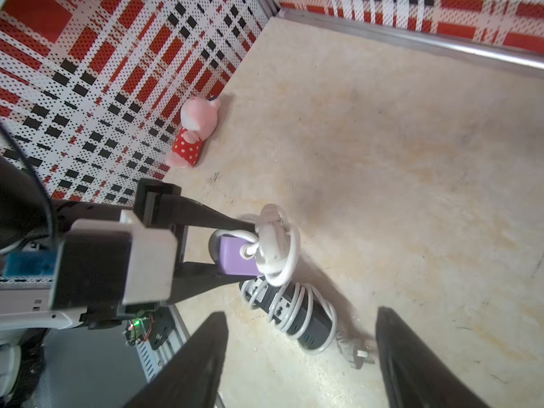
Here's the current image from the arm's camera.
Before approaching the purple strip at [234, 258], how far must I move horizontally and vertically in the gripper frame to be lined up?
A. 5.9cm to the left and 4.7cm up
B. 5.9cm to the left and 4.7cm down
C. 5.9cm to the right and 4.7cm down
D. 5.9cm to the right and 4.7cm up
B. 5.9cm to the left and 4.7cm down
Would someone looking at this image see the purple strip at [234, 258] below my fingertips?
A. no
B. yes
A. no
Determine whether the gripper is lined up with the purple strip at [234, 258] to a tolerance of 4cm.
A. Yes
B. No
B. No
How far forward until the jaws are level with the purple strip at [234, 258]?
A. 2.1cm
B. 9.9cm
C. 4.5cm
B. 9.9cm
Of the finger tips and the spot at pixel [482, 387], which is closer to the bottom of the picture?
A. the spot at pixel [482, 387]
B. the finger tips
A. the spot at pixel [482, 387]
